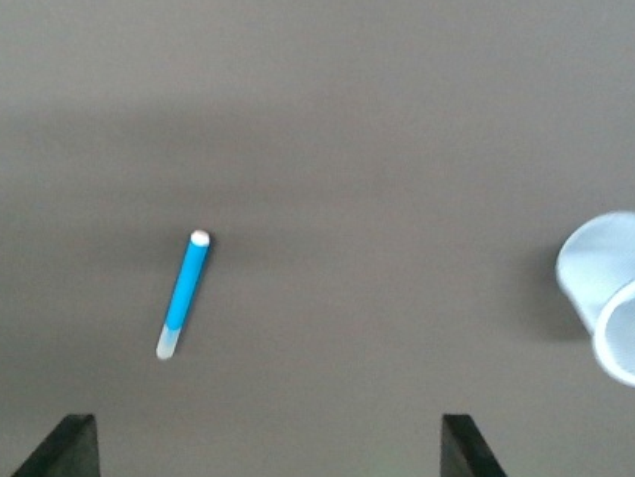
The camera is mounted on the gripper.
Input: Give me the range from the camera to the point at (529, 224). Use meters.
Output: 0.450 meters
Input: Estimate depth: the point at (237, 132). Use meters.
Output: 0.432 meters
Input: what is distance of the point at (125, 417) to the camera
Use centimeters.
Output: 57.6 centimeters
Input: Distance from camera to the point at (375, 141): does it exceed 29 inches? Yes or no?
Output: No
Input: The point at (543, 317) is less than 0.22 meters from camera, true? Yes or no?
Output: No
